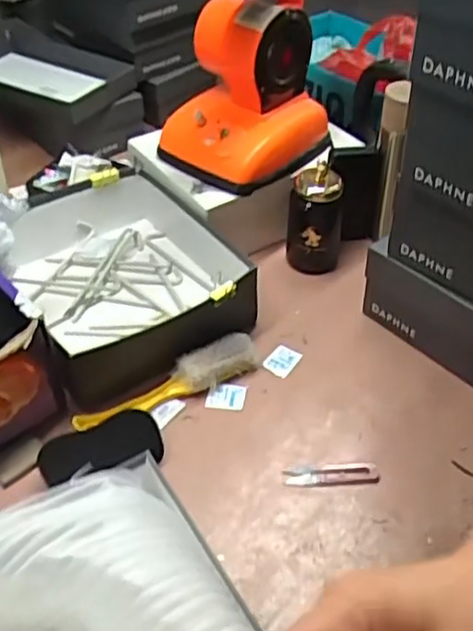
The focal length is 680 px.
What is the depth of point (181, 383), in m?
0.786
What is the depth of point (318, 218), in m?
0.920
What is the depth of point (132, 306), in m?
0.849
